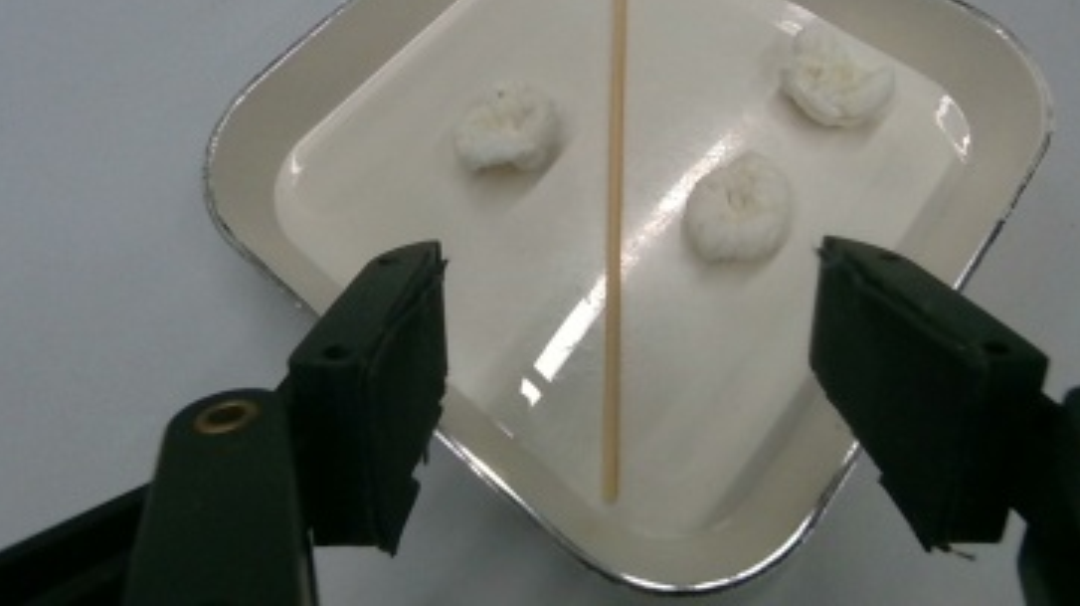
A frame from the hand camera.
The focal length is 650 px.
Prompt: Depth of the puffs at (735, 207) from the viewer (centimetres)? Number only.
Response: 14.3

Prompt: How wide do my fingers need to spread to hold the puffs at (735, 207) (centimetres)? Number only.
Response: 2.3

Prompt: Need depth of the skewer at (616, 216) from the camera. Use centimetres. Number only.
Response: 15.2

